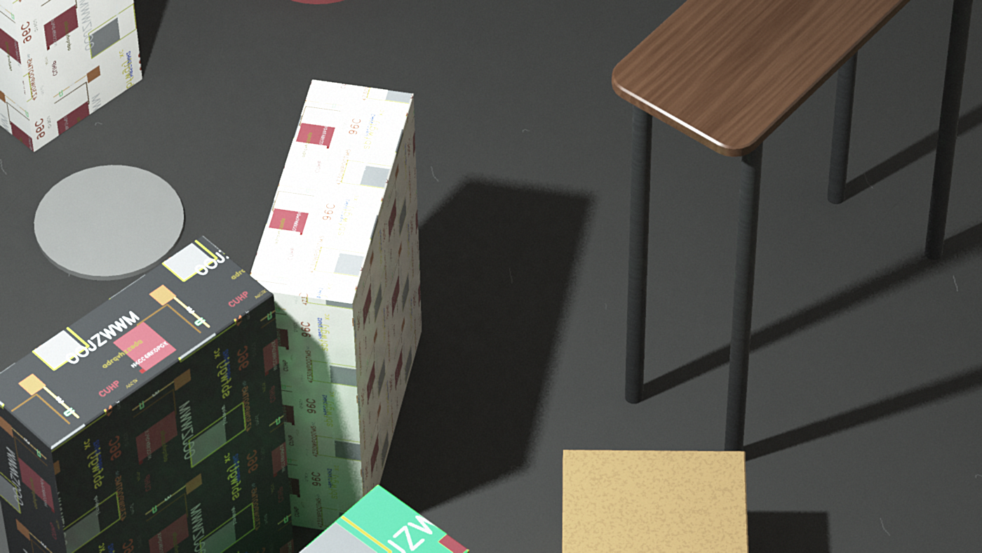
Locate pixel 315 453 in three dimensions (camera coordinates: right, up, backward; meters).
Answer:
(-0.097, -0.099, -2.124)

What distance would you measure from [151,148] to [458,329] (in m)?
0.243

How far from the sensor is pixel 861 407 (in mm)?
2233

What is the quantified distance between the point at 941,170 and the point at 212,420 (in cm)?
49.1

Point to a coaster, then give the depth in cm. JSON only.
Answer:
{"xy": [109, 222], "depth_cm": 232.9}

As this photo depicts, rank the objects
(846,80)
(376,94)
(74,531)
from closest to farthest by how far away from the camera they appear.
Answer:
1. (74,531)
2. (376,94)
3. (846,80)

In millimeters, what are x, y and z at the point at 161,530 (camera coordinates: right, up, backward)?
(-177, -137, -2051)

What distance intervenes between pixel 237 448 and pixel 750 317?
11.55 inches

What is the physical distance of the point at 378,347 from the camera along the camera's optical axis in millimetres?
2125

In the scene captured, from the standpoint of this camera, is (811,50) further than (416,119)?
No

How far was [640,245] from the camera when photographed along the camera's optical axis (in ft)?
6.992

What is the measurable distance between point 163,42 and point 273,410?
44.3cm

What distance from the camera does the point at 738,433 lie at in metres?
2.184

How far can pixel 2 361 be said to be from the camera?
2262mm

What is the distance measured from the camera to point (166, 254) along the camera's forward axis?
231.3cm

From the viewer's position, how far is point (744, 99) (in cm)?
200.6

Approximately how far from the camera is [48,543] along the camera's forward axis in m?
2.010

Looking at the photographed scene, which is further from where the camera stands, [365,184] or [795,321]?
[795,321]
